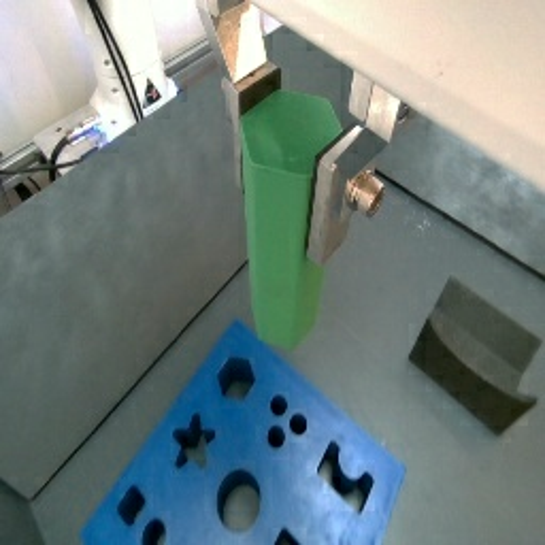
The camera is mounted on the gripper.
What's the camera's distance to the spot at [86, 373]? Approx. 16 in
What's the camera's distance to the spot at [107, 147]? Approx. 16 in
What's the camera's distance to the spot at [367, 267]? Approx. 21 in
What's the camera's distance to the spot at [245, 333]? Approx. 16 in
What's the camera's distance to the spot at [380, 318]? Approx. 19 in
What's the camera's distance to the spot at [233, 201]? Approx. 20 in
